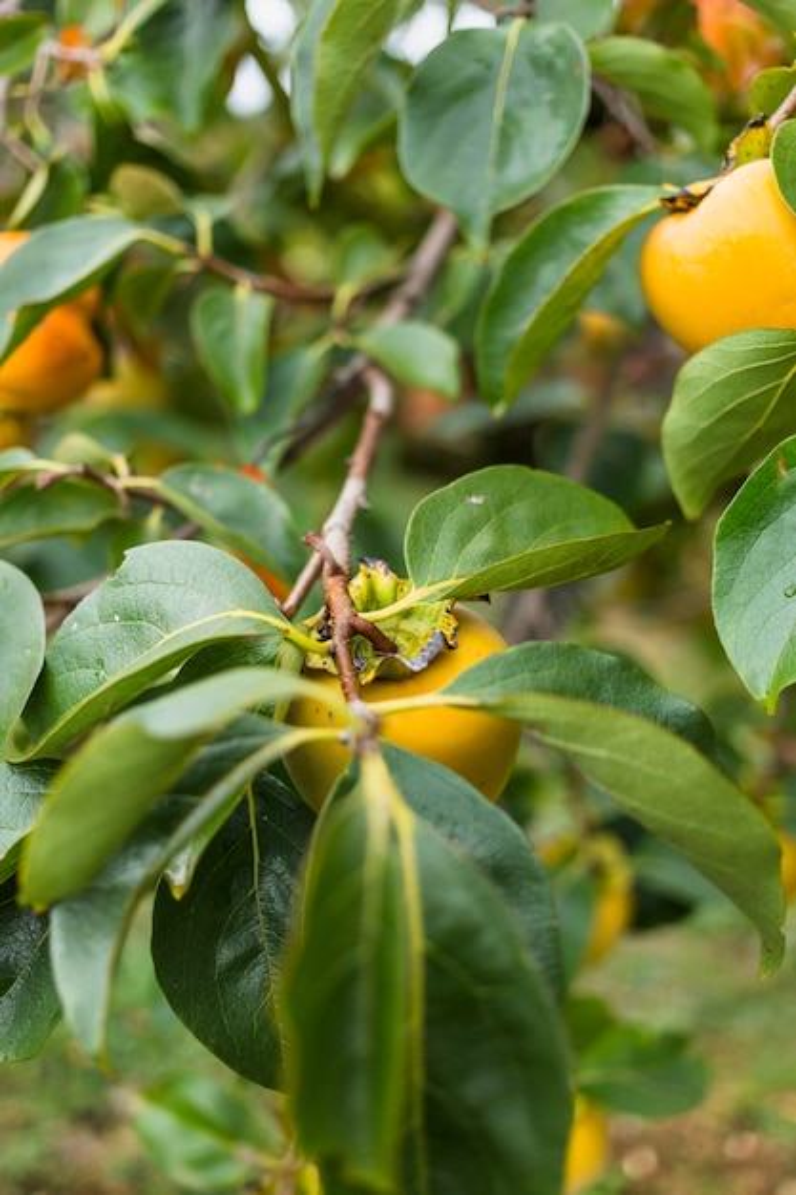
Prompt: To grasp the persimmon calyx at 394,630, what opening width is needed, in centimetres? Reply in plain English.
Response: The estimated width of the persimmon calyx at 394,630 is 4.3cm.

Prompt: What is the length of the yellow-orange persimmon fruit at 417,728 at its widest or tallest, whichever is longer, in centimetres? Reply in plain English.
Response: The length of the yellow-orange persimmon fruit at 417,728 is about 6.4cm.

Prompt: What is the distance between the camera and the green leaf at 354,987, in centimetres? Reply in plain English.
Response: The camera is separated from the green leaf at 354,987 by 39.1cm.

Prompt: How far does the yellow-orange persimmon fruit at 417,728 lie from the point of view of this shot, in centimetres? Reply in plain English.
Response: The estimated depth of the yellow-orange persimmon fruit at 417,728 from the camera is 49.6cm.

